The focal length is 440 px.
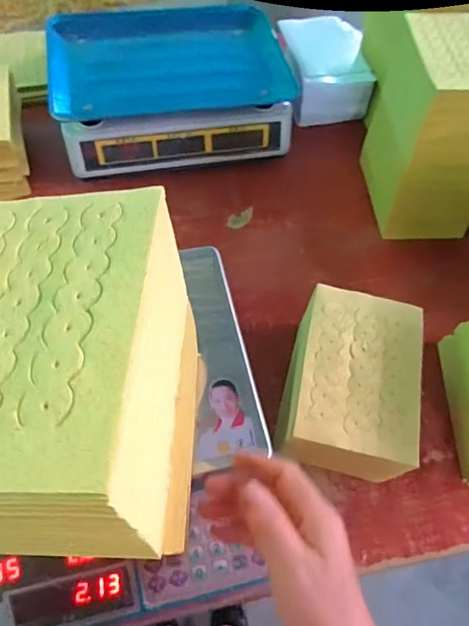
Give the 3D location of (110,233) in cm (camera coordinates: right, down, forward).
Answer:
(-6.4, -4.1, 22.6)

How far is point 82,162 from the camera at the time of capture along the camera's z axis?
0.595 meters

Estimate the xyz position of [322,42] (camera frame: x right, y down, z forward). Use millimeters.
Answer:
(142, -439, 710)

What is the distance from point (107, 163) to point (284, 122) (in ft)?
0.834

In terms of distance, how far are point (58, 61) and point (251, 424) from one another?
1.811 feet

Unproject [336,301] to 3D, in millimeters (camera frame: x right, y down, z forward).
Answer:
(103, -11, 439)

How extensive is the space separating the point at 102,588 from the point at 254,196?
50.7 cm

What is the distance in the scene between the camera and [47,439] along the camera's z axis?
165mm

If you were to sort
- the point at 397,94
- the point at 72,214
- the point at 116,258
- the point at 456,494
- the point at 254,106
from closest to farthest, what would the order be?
the point at 116,258 → the point at 72,214 → the point at 456,494 → the point at 397,94 → the point at 254,106

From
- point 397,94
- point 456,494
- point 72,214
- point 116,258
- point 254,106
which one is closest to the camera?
point 116,258

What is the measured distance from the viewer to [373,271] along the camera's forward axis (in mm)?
581

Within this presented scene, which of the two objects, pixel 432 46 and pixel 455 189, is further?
pixel 455 189

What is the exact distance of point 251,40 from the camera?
2.133 feet

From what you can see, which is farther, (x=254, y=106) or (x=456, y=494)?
(x=254, y=106)

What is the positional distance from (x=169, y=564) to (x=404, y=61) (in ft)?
1.967

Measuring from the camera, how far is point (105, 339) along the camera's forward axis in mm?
186

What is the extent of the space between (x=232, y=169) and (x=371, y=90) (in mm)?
252

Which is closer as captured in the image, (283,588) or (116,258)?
(116,258)

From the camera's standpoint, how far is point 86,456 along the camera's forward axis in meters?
0.159

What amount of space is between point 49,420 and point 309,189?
55.6 cm

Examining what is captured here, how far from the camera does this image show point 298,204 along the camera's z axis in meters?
0.632

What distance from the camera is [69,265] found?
0.218 m

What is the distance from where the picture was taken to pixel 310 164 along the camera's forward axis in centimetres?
66.2
